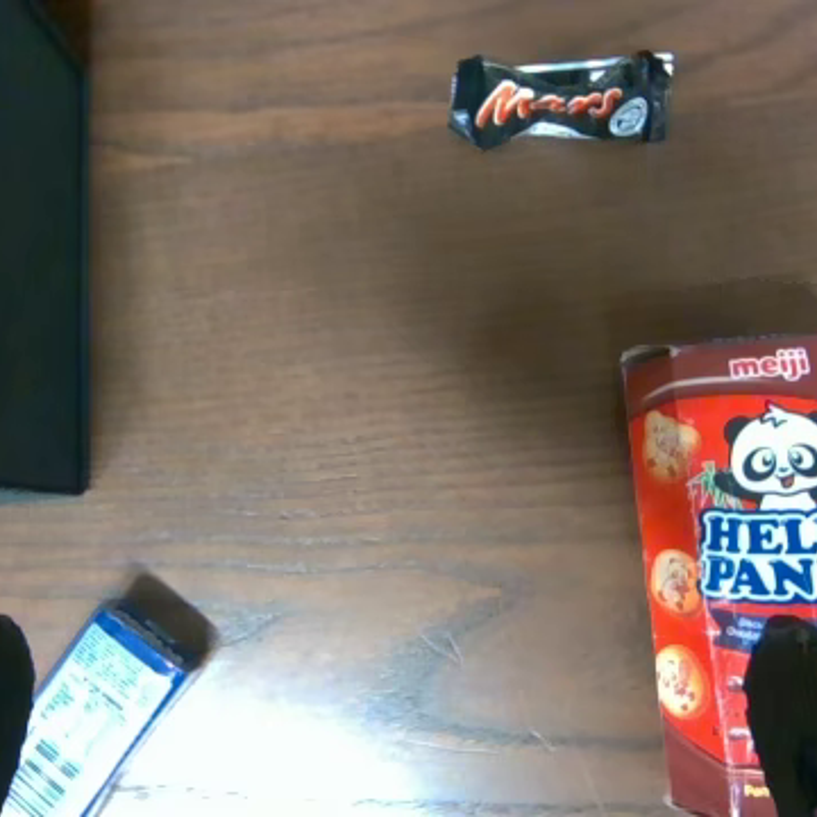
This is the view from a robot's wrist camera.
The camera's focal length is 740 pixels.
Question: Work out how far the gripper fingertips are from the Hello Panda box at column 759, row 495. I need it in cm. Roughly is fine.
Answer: 17

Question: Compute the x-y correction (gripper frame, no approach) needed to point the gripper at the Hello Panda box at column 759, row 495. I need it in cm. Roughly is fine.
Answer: 11 to the right, then 5 down

